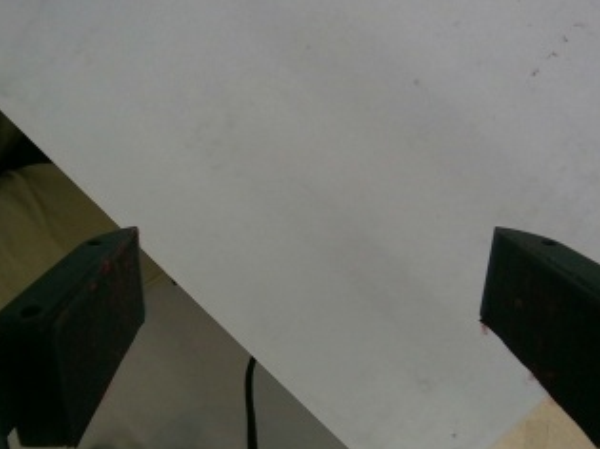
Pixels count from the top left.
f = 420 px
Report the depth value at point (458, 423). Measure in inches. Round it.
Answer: That's 9 in.
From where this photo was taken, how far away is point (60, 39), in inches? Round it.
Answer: Roughly 9 in.
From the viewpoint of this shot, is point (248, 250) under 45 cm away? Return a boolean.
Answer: true
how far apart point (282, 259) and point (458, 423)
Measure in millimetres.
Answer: They're about 126 mm apart.
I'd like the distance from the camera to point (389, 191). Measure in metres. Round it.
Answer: Maybe 0.22 m.
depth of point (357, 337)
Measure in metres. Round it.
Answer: Estimated at 0.23 m.
